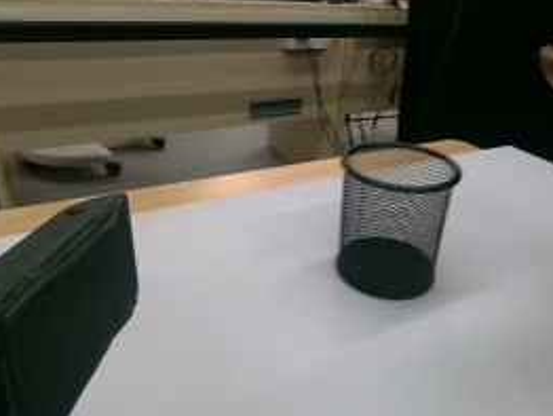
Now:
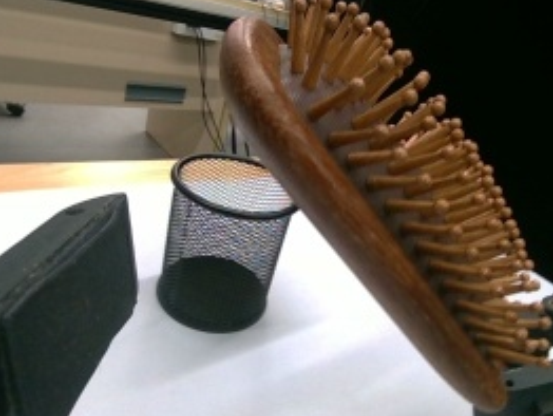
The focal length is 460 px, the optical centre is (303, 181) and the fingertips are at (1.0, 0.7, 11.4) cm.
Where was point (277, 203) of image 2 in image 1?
[440, 177]
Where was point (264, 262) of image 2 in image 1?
[431, 234]
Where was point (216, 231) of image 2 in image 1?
[388, 207]
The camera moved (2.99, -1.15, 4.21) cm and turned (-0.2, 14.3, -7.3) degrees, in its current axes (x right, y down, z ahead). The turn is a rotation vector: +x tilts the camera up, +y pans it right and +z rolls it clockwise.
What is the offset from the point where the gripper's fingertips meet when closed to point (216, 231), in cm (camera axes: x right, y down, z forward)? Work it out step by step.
In image 1: (388, 207)
Lens distortion: small
Without the rotation = (388, 207) rotated by (0.2, -14.3, 7.3) degrees = (269, 208)
Disparity in x = 269 − 216 = 53 px
Pixels from centre = 269 − 303 = -34 px
Depth = (focal length × move right − pixels from centre × move ahead) ÷ disparity = (460 × 2.99 − (-34) × 4.21) ÷ 53 = (1375.4 − (-143.14)) ÷ 53 = 1518.54 ÷ 53 = 28.7 cm
Right of the camera = (x − centre x) × depth ÷ focal length = (216 − 303) × 28.7 ÷ 460 = -5.4 cm
Down from the camera = (y − centre y) × depth ÷ focal length = (231 − 181) × 28.7 ÷ 460 = 3.1 cm
From the fingertips = (right, down, depth) − fingertips = (-5.4, 3.1, 28.7) − (1.0, 0.7, 11.4) = (-6.4, 2.4, 17.3) cm
Would the fingertips close on that exact spot? no
